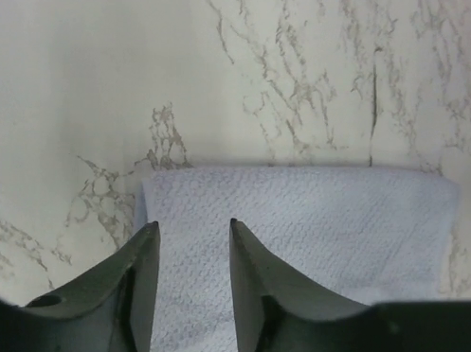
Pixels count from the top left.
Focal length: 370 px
| sideways move to the towel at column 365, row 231 | right: 12.3 cm |
| the towel axial distance ahead of gripper | 6.3 cm |
